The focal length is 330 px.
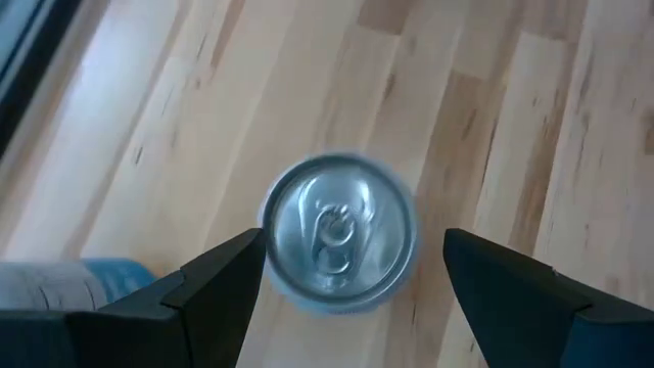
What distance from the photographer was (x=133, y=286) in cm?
20.5

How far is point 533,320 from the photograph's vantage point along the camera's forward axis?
68 millimetres

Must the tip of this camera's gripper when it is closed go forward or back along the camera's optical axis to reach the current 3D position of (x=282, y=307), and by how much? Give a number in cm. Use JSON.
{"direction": "forward", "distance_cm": 12.1}

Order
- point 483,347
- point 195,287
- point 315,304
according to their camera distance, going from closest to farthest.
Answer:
point 195,287 < point 483,347 < point 315,304

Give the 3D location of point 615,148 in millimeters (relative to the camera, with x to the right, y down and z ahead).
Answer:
(207, -27, 236)

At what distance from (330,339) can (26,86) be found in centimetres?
31.3

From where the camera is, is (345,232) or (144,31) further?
(144,31)

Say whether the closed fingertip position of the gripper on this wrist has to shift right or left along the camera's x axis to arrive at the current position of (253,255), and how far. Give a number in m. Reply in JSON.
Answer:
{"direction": "left", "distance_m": 0.031}

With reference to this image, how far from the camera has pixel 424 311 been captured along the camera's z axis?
0.736 ft

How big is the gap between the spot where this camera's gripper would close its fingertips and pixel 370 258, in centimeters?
0.8

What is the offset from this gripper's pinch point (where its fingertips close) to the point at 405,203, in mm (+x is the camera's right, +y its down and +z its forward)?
(17, -13, 9)

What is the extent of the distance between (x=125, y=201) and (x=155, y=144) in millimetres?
49

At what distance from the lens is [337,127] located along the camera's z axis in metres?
0.252

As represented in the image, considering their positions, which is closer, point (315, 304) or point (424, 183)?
point (315, 304)

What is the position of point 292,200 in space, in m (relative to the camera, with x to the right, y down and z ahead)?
(-0.013, 0.005, 0.119)

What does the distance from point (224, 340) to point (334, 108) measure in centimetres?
20.5

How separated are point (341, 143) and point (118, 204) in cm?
17.7

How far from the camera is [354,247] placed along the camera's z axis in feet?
0.376

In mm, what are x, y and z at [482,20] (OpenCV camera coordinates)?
(122, -132, 261)

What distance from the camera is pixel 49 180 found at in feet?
0.843

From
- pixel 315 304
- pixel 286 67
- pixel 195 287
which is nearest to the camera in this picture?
pixel 195 287

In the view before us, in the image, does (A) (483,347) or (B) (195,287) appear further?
(A) (483,347)

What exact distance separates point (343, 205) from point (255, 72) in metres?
0.188

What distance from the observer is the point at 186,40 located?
10.75 inches

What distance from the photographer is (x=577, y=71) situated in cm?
24.9

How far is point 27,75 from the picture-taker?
0.873 feet

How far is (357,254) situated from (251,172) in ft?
0.508
